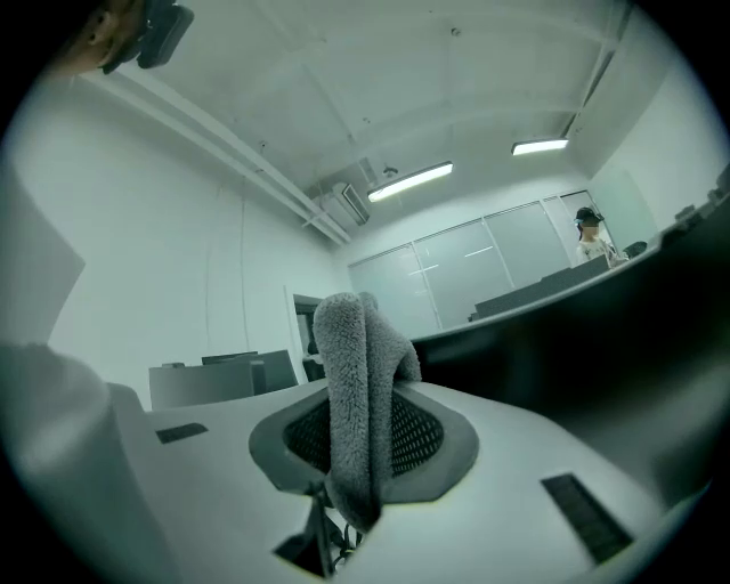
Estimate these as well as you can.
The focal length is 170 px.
What's the camera's distance to the grey cloth near (355, 376)? I need it in metres.
approx. 0.08 metres
Depth of the spot at pixel (266, 292) from the viewer? I need it in metres.
approx. 1.56 metres
What's the camera depth reading for the spot at pixel (302, 311)? I need it in metres.
approx. 2.47 metres
